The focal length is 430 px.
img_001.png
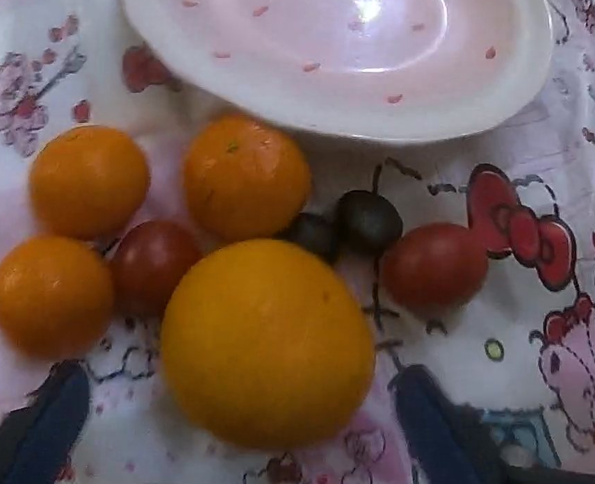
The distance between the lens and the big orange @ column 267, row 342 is 10.2 centimeters.
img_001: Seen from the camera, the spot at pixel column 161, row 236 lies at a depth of 13.4 centimeters.
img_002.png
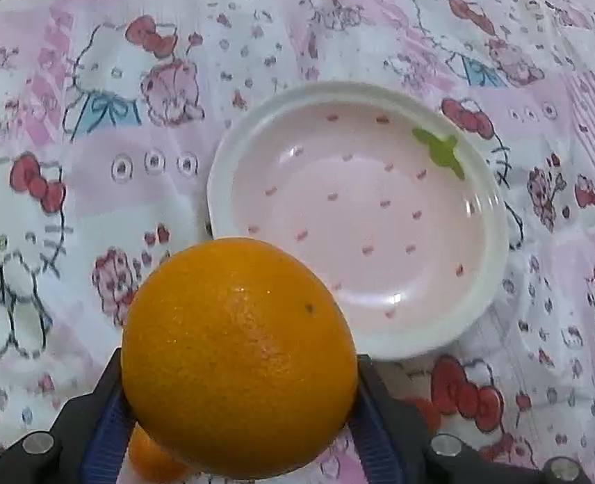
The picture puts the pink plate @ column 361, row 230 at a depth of 28.3 centimeters.
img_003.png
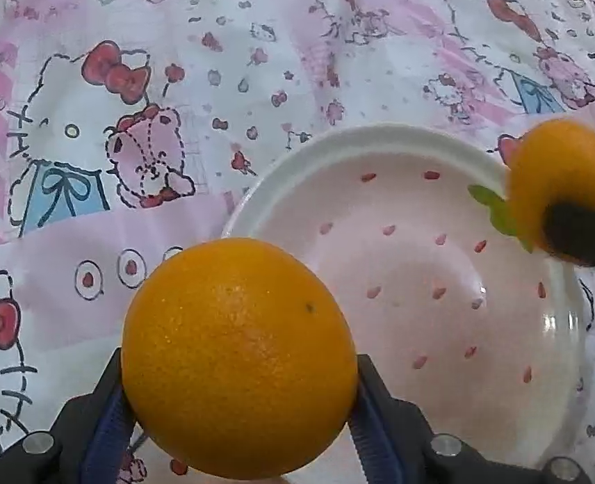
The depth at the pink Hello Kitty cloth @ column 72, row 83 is 22.3 centimeters.
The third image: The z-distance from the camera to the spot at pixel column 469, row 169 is 23.1 centimeters.
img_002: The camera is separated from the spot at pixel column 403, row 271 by 27.3 centimeters.
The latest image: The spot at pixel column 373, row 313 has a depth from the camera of 21.3 centimeters.
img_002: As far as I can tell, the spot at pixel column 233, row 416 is 8.2 centimeters from the camera.
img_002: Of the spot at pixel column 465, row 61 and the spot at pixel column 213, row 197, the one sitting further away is the spot at pixel column 465, row 61.
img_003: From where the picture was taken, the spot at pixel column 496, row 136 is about 25.2 centimeters away.
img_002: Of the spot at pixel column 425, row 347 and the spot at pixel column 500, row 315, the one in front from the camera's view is the spot at pixel column 425, row 347.
